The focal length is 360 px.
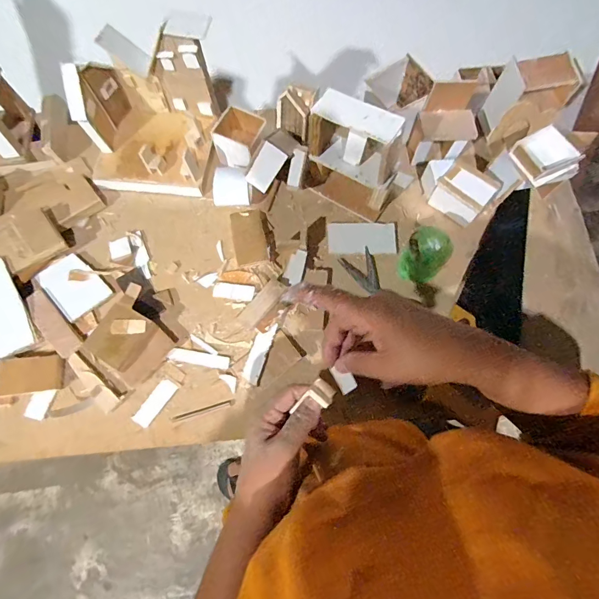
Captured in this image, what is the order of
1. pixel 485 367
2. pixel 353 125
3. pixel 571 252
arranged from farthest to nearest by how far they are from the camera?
pixel 571 252, pixel 353 125, pixel 485 367

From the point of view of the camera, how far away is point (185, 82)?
542 millimetres

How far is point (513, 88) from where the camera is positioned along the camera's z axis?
52.8 cm

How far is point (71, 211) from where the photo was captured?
21.69 inches

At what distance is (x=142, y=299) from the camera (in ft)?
1.70

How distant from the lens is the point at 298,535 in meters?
0.25

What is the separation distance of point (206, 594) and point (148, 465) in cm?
105.7

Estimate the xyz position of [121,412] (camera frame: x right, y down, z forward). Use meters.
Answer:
(-0.229, 0.146, 0.469)

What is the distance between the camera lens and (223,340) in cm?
50.3

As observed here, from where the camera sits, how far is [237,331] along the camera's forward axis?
506mm

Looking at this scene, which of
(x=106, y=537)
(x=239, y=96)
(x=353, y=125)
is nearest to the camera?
(x=353, y=125)

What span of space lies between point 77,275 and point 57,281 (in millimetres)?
27

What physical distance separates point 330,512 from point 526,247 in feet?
1.58

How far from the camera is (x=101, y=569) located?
1.13 m

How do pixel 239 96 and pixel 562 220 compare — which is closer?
pixel 562 220

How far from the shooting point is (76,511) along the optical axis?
1.19 m

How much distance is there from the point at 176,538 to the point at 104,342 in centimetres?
98.5

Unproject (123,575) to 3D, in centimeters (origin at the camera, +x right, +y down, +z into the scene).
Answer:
(-54.9, 86.1, 113.7)

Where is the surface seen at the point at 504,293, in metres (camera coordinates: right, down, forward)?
(0.290, -0.008, 0.516)

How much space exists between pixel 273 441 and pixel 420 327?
165mm

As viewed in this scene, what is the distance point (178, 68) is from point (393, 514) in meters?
0.59

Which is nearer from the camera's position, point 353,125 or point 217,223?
point 353,125

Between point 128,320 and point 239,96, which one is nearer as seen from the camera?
point 128,320
